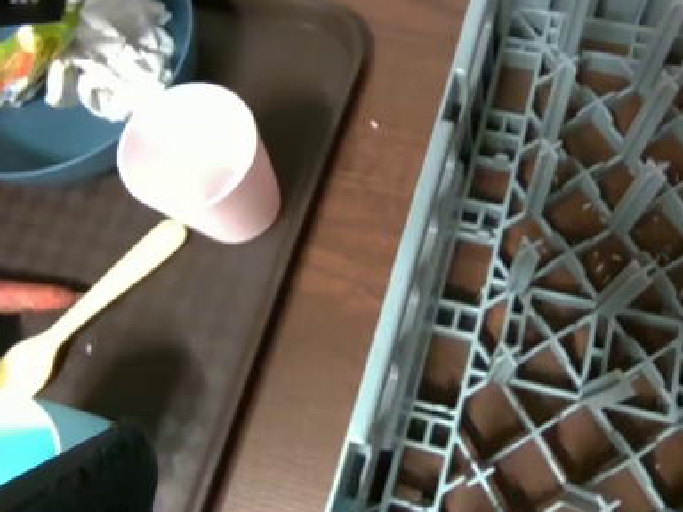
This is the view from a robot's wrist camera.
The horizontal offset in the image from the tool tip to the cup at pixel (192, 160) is 14.1 cm left.
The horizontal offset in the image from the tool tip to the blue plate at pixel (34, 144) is 28.5 cm left.
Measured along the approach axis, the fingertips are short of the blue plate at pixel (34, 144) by 33.5 cm.
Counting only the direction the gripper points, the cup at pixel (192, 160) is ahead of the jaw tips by 26.3 cm.
